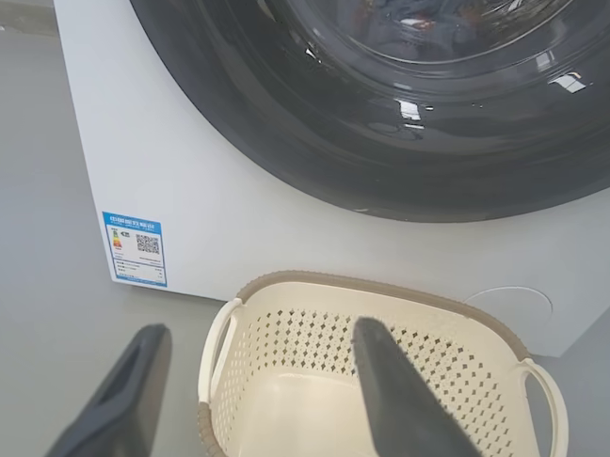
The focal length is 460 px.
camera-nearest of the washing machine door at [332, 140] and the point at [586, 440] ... washing machine door at [332, 140]
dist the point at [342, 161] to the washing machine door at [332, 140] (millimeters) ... 19
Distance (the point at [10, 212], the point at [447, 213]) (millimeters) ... 608
